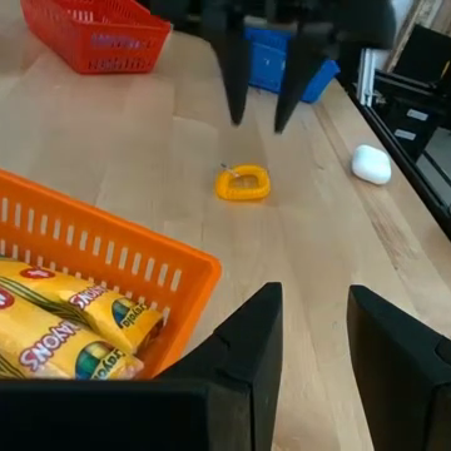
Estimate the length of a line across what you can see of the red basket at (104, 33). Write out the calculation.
Physical size ~ 16.1 cm
Opposite edges: (38, 36), (165, 36)
Size in the image = 165 - 38 = 127 px
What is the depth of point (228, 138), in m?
0.451
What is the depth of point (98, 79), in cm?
47.2
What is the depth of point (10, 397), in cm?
3.5
